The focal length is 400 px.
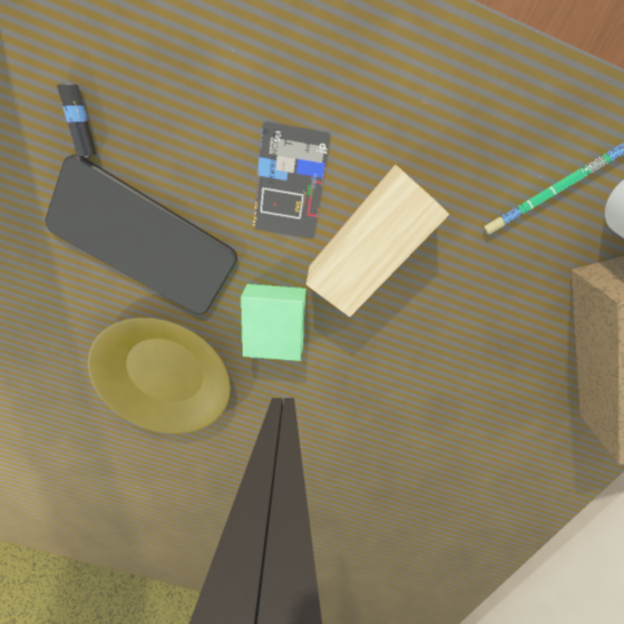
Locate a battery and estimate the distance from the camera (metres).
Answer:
(77, 119), 0.303 metres

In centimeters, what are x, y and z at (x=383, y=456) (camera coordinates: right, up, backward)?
(8.4, -16.9, -46.5)

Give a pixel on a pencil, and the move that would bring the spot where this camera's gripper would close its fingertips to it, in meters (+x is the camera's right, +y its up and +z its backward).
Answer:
(555, 188), offset (0.200, 0.132, -0.170)

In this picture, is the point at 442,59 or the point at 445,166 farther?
the point at 445,166

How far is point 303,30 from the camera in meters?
0.280

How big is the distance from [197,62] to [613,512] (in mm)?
670

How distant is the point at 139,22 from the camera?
28.3 cm

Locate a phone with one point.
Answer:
(137, 235)

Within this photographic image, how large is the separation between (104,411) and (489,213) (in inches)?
17.85

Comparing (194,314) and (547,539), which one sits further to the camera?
(547,539)

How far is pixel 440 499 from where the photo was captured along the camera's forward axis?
1.621ft

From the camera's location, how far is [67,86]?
0.292m

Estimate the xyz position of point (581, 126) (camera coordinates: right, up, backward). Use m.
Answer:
(0.201, 0.139, -0.297)

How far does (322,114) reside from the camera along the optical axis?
0.303 meters

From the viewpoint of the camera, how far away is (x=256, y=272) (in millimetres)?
367

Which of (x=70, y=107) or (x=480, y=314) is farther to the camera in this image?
(x=480, y=314)

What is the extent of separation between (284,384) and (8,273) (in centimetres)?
29.0

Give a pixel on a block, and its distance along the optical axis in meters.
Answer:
[374,241], 0.303 meters

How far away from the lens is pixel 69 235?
1.155ft

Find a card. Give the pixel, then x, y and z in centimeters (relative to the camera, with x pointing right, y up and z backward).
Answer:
(290,178), at (-1.8, 10.9, -32.6)

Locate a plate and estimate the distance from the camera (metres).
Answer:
(158, 376), 0.425 metres

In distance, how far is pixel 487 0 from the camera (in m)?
0.858

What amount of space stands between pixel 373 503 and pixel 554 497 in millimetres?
217
